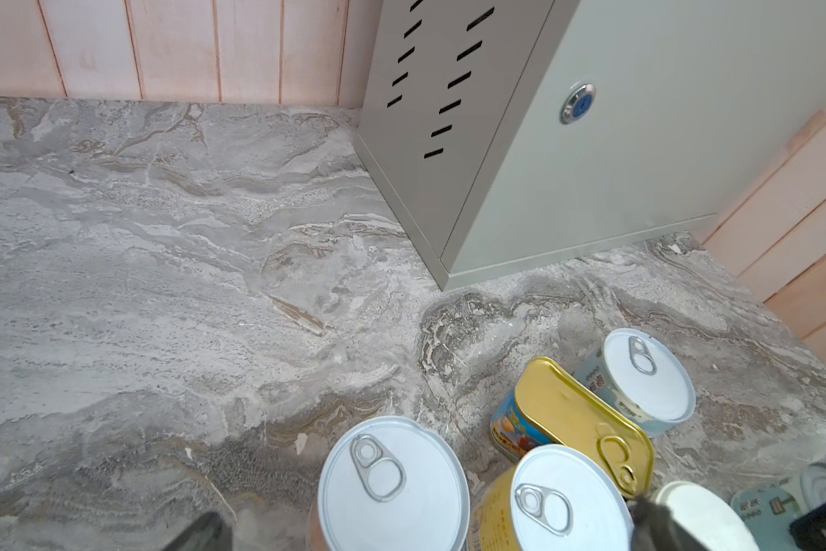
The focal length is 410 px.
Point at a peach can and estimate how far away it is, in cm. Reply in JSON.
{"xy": [393, 501], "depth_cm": 19.8}
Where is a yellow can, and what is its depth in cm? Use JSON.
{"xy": [552, 525], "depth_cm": 21.5}
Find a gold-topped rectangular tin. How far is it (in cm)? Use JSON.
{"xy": [582, 419], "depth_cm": 28.0}
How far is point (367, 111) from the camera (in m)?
0.436
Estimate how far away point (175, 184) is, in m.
0.358
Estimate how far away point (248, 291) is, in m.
0.316
